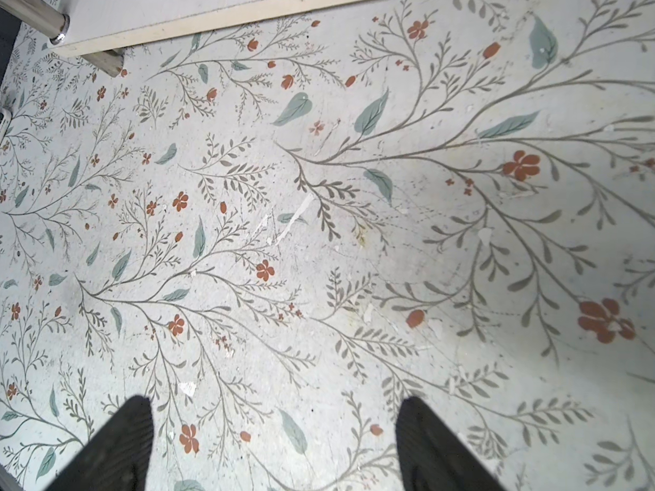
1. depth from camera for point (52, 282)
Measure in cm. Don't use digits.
thirty-four centimetres
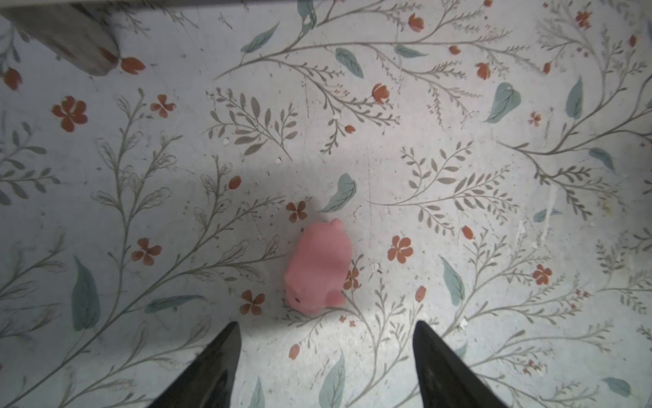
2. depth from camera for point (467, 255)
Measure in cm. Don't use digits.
fifteen centimetres
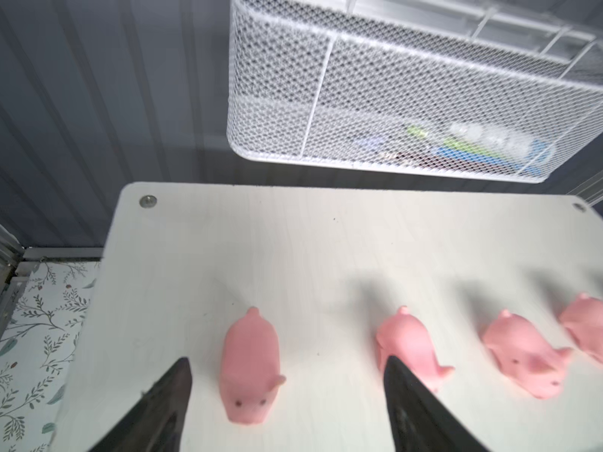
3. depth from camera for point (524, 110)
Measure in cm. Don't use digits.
twenty-four centimetres
